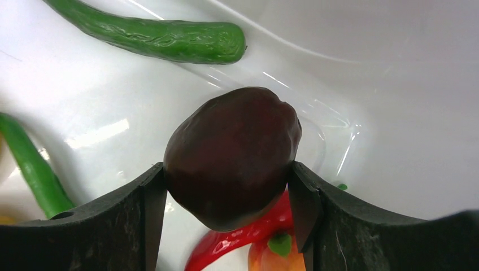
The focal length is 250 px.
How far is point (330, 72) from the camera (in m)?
0.196
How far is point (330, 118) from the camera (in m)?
0.218
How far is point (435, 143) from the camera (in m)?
0.162
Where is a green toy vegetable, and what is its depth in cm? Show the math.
Location: (201, 42)
Edges: (70, 22), (245, 48)
Span in pixels = √((245 - 70)² + (48 - 22)²) = 177 px
True span ≈ 11.6 cm
Depth = focal length × true span / span in pixels = 250 × 11.6 / 177 = 16.4 cm
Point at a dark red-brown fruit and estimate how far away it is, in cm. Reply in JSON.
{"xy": [231, 148], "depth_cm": 11.0}
